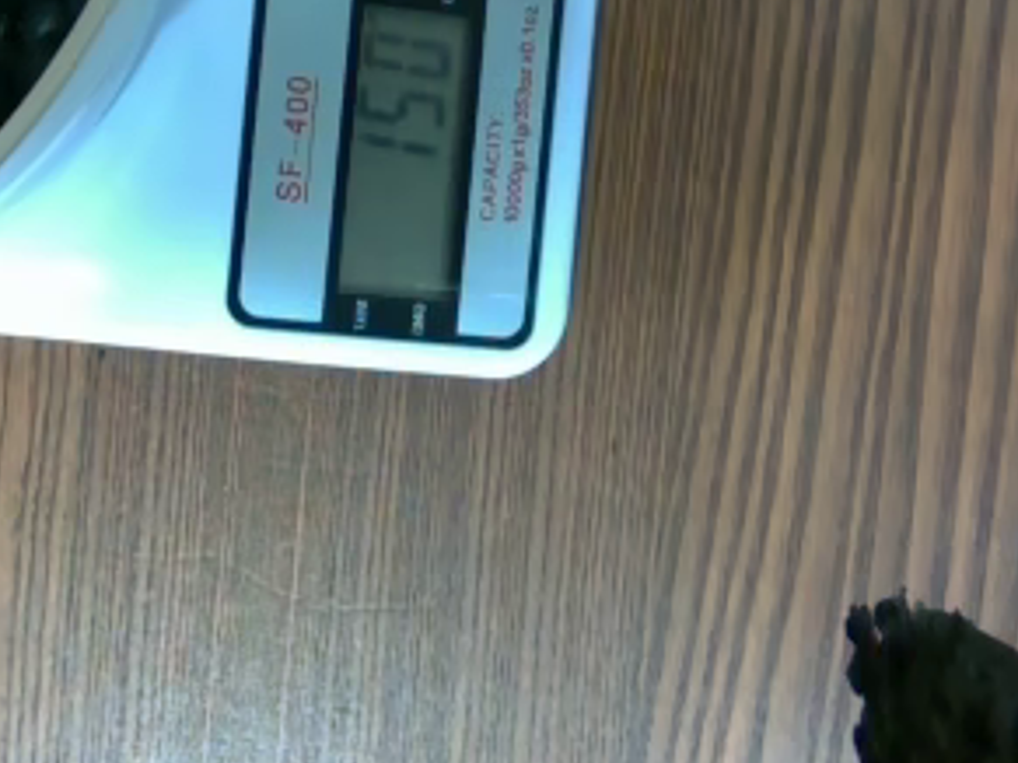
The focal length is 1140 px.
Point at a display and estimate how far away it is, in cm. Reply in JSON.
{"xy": [400, 201], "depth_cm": 20.4}
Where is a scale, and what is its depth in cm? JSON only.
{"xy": [306, 204], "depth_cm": 20.2}
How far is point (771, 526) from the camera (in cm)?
22.0
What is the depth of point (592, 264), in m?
0.220
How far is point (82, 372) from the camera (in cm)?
22.3
